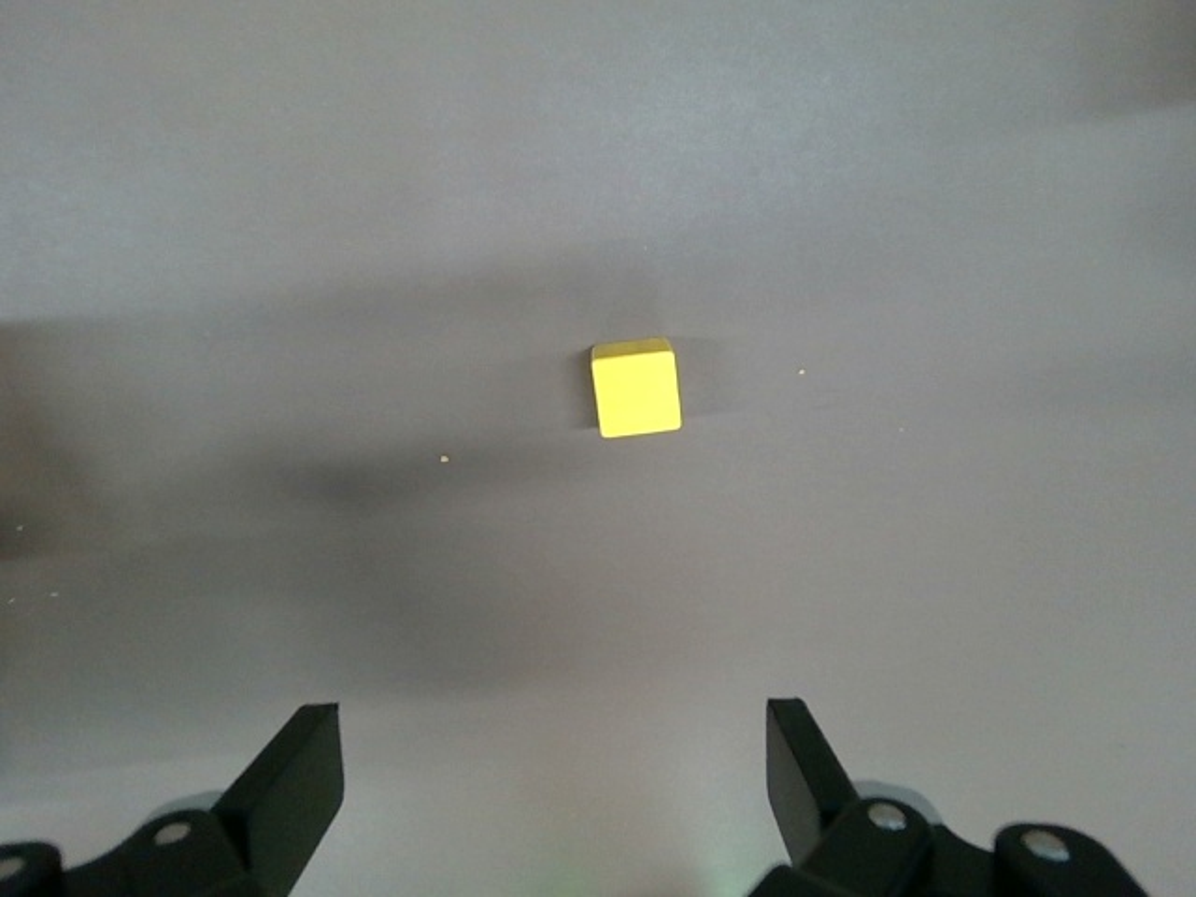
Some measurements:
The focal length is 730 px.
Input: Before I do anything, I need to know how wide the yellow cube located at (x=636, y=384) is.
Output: Approximately 49 millimeters
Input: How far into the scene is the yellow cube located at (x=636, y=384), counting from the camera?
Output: Approximately 434 millimeters
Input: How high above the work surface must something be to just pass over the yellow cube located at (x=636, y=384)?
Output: Approximately 42 millimeters
